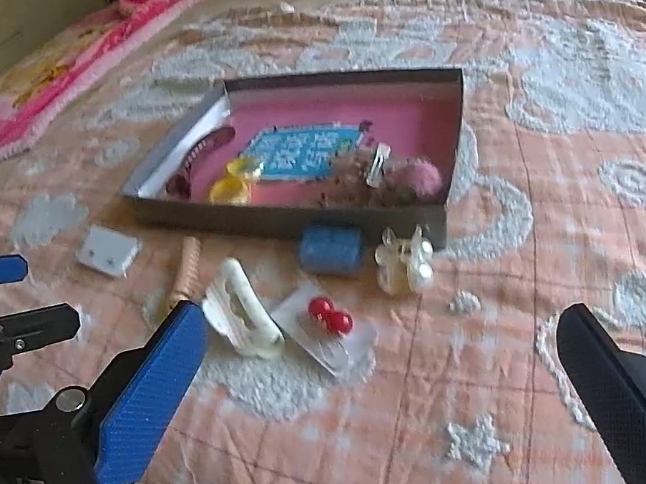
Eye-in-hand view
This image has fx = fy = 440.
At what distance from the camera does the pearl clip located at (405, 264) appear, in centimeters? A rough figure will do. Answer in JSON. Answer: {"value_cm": 29}
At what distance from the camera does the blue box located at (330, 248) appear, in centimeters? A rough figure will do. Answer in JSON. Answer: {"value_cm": 30}
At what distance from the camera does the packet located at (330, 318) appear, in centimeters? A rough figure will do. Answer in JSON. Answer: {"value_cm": 27}
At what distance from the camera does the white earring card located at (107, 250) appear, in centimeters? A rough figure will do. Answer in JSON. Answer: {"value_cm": 34}
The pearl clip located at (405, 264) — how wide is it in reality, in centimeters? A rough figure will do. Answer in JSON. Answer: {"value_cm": 4}
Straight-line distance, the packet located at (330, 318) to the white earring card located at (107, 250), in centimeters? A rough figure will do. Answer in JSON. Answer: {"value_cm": 23}
